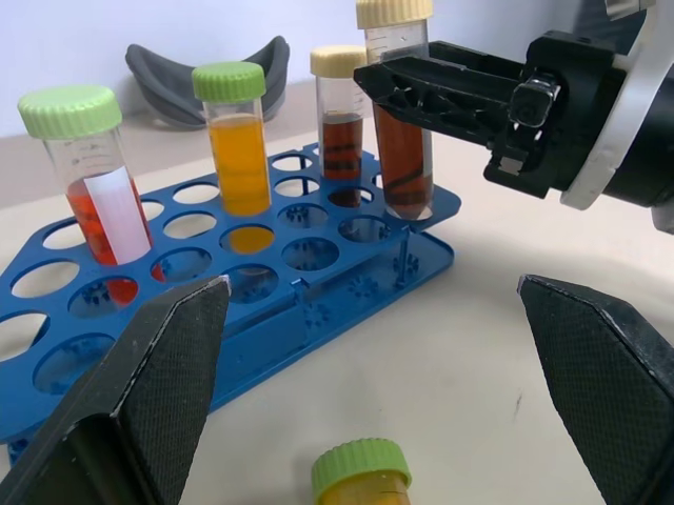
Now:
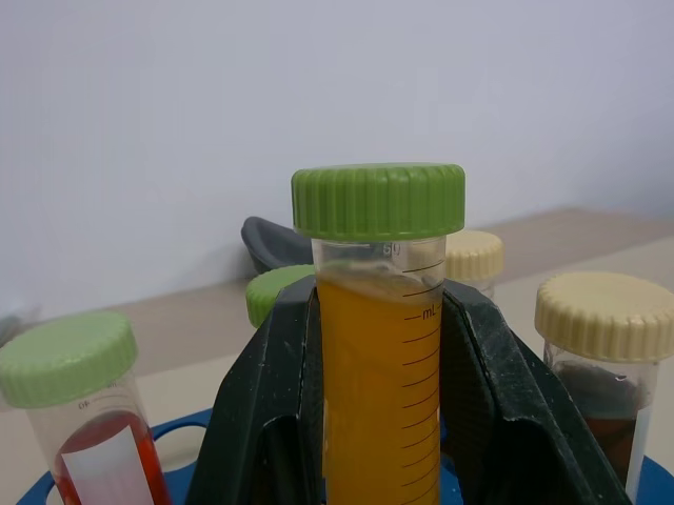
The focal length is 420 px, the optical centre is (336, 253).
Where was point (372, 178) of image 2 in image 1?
moved
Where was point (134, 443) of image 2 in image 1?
[128, 178]
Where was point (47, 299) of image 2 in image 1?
out of view
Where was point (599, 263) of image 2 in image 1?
hidden
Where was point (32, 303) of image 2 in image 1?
out of view
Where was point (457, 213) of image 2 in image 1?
moved
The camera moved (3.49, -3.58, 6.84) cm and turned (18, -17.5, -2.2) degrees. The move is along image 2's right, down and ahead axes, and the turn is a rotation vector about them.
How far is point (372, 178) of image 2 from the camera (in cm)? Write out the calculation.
Match in image 1: it moved, so can't triangulate
Estimated depth ≈ 6.9 cm
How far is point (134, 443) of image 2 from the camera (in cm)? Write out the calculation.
Match in image 1: (128, 178)
Lens distortion: small
With the camera's turn undone = (128, 178) rotated by (-18, 17.5, 2.2) degrees = (273, 308)
Parallax in x = 273 - 134 = 139 px
Pixels from centre = 273 - 336 = -63 px
Depth = (focal length * move right - pixels from centre * move ahead) / parallax = (420 * 3.49 - (-63) * 6.84) / 139 = (1465.8 - (-430.92)) / 139 = 1896.72 / 139 = 13.6 cm
